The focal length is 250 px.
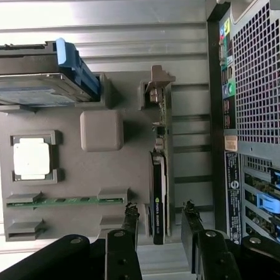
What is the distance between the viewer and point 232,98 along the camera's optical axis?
0.880 feet

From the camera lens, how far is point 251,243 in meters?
0.10

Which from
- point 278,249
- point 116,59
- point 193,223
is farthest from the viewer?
point 116,59

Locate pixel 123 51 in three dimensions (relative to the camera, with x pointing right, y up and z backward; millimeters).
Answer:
(-21, 114, -319)

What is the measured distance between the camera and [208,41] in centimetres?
30.2

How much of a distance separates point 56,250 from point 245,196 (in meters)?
0.26

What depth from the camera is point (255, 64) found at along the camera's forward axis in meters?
0.22

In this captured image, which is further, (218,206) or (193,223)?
(218,206)

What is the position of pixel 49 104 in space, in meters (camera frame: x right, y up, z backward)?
(-0.103, 0.041, -0.287)

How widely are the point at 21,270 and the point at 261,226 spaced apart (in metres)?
0.25

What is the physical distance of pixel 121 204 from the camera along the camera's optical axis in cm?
29.2

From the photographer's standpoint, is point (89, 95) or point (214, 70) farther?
point (214, 70)

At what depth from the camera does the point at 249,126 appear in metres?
0.23

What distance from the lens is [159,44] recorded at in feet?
1.04

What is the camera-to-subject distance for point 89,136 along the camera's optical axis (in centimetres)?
17.5

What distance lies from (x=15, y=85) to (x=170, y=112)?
13.9 centimetres

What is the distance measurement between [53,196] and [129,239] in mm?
245

